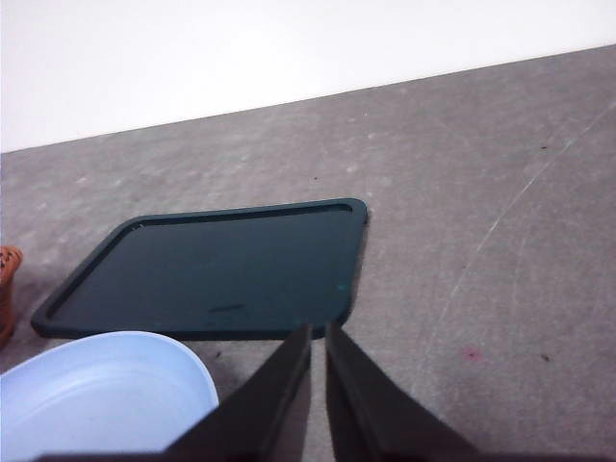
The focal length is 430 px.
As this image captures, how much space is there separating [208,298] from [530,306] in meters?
0.22

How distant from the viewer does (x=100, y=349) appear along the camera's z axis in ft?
0.96

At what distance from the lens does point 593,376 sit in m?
0.22

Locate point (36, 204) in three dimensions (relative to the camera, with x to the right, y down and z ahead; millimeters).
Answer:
(-380, -35, 594)

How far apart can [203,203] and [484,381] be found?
344mm

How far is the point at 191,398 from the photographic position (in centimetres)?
26.7

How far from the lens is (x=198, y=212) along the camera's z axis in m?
0.44

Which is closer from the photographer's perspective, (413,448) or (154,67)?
(413,448)

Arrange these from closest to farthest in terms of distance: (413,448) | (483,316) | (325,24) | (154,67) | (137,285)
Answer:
(413,448) → (483,316) → (137,285) → (325,24) → (154,67)

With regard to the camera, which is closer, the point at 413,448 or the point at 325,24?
the point at 413,448

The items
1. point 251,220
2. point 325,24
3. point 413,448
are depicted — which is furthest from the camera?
point 325,24

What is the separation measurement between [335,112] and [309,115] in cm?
4.1

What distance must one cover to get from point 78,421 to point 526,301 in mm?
288

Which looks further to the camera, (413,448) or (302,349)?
(302,349)

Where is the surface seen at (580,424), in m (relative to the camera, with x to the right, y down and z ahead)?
(0.123, 0.090, 0.202)

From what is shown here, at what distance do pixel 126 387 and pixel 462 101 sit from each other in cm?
49.6

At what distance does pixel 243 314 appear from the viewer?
0.31 meters

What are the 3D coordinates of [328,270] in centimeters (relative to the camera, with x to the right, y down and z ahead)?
(0.9, 3.1, 32.7)

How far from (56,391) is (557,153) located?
0.45 meters

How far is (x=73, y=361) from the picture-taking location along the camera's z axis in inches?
11.61

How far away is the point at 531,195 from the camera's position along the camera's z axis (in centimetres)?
36.0

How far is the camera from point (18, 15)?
70.7cm

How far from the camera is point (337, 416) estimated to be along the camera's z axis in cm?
9.3
